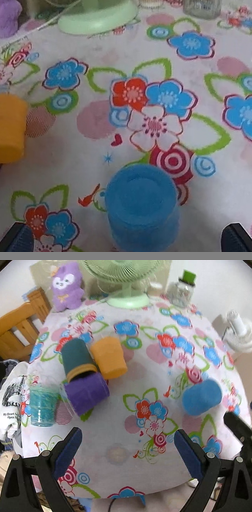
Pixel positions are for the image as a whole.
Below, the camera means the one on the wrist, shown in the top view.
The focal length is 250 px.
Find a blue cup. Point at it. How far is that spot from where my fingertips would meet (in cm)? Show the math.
Where the fingertips would meet: pixel (128, 225), depth ≈ 12.9 cm
Blue cup: pixel (142, 209), depth ≈ 17.4 cm
Ahead = object depth - fingertip depth = 17.4 - 12.9 = 4.5 cm
Right of the fingertips ≈ 1.0 cm
Down from the fingertips ≈ 0.1 cm
Total distance = √(ahead² + right² + down²) = √(4.5² + 1.0² + 0.1²) = 4.6 cm
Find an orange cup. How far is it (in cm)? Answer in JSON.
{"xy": [4, 133], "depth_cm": 27.0}
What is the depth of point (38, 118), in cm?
33.8
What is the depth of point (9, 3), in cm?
44.3
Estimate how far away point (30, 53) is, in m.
0.436
